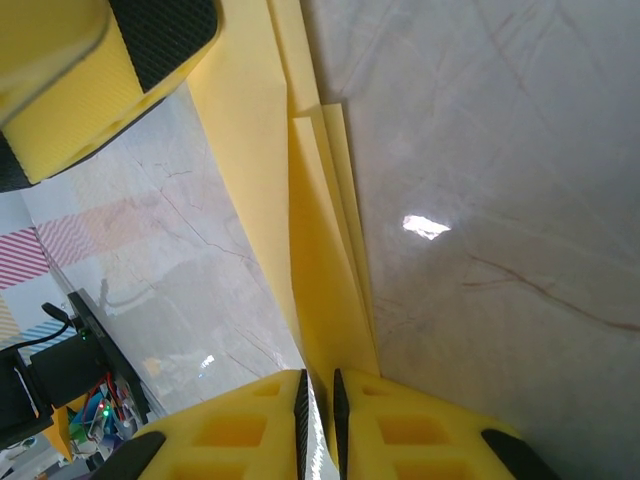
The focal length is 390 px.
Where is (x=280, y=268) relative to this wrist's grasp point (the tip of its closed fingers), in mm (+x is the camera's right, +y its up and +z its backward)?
(-10, 29, -1)

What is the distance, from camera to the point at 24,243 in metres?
0.605

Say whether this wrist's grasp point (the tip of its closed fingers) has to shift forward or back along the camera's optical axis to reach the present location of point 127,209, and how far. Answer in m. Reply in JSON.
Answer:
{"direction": "forward", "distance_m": 0.087}

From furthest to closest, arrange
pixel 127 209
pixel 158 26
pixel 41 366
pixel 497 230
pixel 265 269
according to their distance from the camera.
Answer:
pixel 41 366 → pixel 127 209 → pixel 265 269 → pixel 158 26 → pixel 497 230

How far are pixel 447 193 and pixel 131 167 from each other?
5.31 inches

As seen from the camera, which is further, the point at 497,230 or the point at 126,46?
the point at 126,46

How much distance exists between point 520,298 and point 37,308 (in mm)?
780

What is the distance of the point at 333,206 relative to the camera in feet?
0.227

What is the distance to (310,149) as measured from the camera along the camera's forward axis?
69mm

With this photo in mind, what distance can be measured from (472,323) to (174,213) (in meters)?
0.109

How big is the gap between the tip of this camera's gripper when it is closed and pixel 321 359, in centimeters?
0.9

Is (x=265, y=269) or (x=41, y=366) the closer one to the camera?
(x=265, y=269)

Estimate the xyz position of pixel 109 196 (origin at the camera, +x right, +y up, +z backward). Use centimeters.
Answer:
(-10.3, 2.2, -19.6)

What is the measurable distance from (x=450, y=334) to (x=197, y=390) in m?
0.181

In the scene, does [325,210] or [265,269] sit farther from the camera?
[265,269]

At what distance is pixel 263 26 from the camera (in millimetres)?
66

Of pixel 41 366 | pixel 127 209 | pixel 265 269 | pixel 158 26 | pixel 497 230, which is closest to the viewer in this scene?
pixel 497 230

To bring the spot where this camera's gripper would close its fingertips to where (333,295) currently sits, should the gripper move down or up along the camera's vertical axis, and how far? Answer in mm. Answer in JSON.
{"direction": "up", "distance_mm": 24}

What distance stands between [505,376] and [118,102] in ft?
0.295

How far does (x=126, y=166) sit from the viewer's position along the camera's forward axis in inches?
6.22

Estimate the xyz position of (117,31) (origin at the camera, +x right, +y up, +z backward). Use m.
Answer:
(-0.038, 0.041, -0.075)

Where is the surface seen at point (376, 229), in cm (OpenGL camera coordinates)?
(1.1, 0.2, -6.9)

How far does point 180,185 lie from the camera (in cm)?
12.5

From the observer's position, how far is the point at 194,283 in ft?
0.492

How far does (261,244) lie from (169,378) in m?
0.198

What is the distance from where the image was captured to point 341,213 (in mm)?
71

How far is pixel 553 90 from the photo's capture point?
0.138 ft
